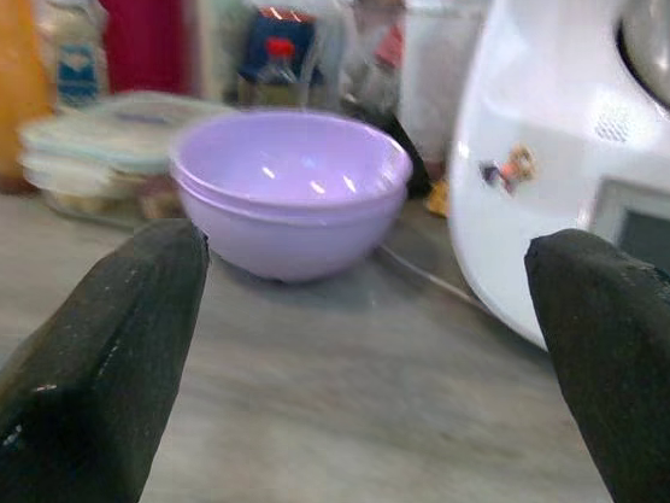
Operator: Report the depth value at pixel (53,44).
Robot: Roughly 48 centimetres from the viewpoint.
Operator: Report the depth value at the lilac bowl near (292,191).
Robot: Roughly 33 centimetres from the viewpoint.
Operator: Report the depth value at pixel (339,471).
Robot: Roughly 19 centimetres from the viewpoint.
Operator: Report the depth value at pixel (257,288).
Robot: Roughly 29 centimetres from the viewpoint.
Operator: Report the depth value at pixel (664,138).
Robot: Roughly 26 centimetres from the viewpoint.
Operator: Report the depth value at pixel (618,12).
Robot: Roughly 28 centimetres from the viewpoint.
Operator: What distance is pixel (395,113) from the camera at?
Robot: About 46 centimetres.
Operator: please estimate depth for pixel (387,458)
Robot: Approximately 20 centimetres.
